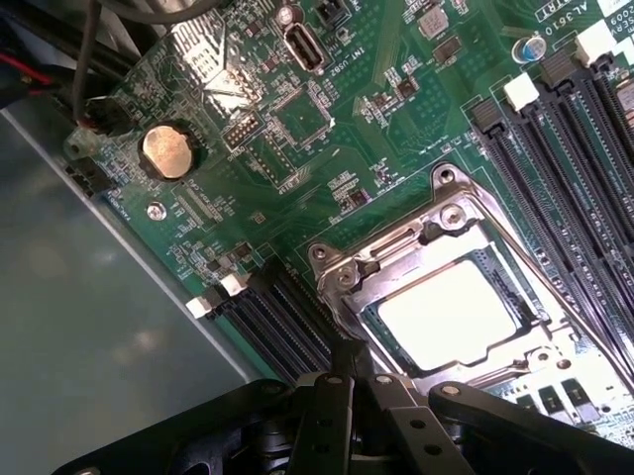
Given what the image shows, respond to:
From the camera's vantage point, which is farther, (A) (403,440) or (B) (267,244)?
(B) (267,244)

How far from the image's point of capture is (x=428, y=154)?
0.13 meters

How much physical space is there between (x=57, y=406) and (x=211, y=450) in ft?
0.58

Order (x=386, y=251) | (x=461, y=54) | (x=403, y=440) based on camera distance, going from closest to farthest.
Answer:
(x=403, y=440) → (x=461, y=54) → (x=386, y=251)

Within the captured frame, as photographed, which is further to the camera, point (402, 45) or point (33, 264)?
point (33, 264)

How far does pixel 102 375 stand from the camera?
0.641 ft

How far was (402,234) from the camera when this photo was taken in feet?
0.46

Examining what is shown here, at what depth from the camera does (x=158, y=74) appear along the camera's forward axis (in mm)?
139

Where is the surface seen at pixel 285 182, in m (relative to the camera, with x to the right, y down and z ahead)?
(-0.012, -0.022, 0.147)

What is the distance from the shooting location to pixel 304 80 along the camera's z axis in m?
0.13

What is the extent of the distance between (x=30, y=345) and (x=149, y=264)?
0.290 feet

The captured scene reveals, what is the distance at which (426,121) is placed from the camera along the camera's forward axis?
0.426ft

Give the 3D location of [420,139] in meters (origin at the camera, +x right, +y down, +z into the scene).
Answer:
(0.035, -0.035, 0.133)

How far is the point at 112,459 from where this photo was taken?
0.244ft

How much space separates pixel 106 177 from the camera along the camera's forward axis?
0.519 feet

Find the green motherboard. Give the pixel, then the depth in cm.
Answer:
(328,167), 14.2 cm

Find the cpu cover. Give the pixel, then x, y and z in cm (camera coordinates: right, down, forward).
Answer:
(395, 259), at (2.9, 0.7, 14.5)

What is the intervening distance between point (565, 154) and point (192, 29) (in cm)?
13.0

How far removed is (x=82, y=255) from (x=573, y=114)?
0.19 m
